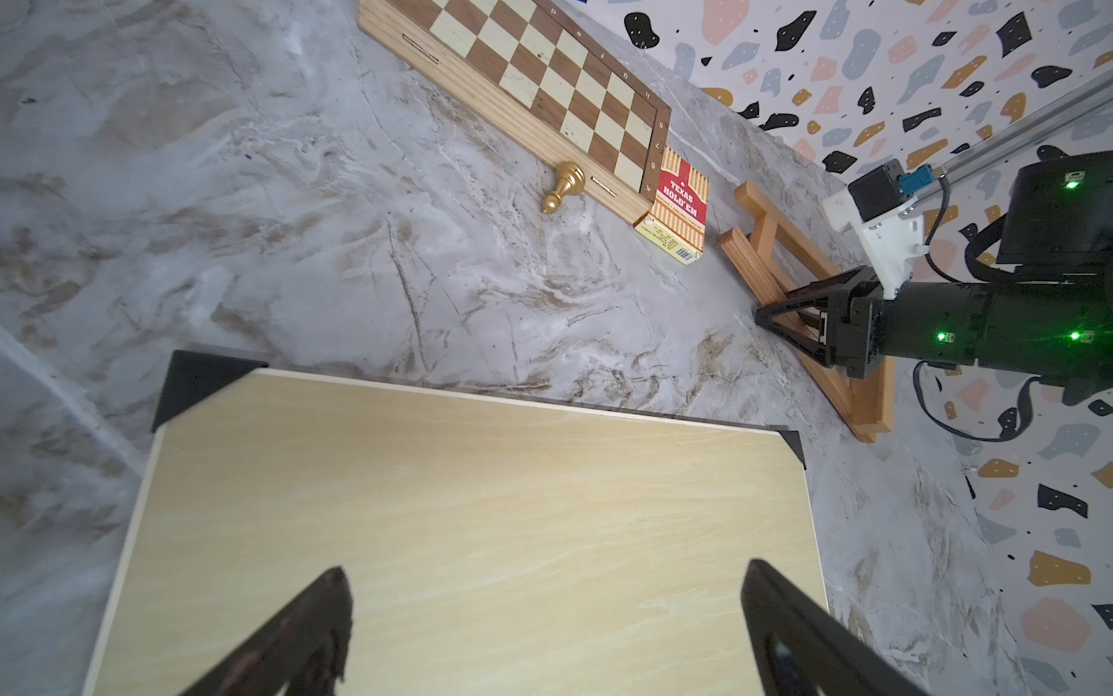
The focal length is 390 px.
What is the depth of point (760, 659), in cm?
8.6
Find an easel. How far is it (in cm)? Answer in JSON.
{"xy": [859, 397], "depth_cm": 42.4}
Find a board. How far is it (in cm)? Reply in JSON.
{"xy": [542, 540], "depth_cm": 23.1}
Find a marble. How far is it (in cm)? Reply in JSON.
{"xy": [253, 192], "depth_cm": 20.4}
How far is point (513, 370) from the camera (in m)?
0.251
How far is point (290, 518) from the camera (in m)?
0.177
